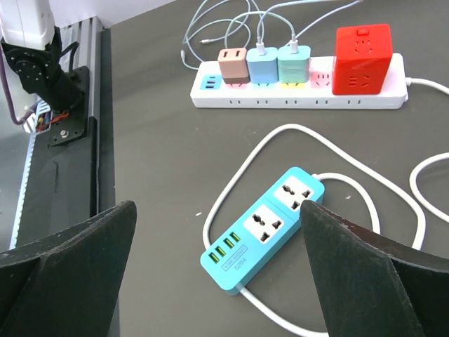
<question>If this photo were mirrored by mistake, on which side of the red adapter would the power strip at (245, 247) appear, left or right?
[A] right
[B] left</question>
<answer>A</answer>
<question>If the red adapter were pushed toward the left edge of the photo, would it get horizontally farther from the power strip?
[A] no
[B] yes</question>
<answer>A</answer>
